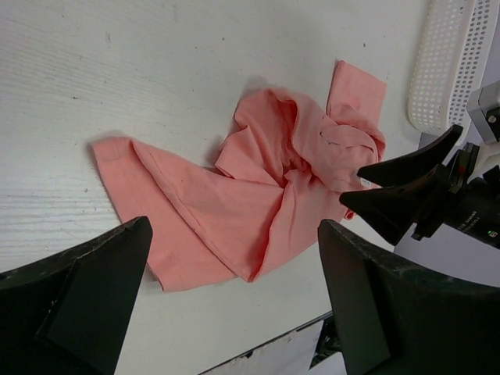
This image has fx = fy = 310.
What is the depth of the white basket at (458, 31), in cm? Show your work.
Actual span ≈ 12.4 cm
Edges: (418, 56), (482, 72)
Apparent span = sqrt((482 - 418)^2 + (72 - 56)^2) = 66 px
Depth = focal length * actual span / apparent span = 310 * 12.4 / 66 = 58.2 cm
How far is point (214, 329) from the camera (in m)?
0.378
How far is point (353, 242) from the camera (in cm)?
10.8
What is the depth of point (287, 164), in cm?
38.3
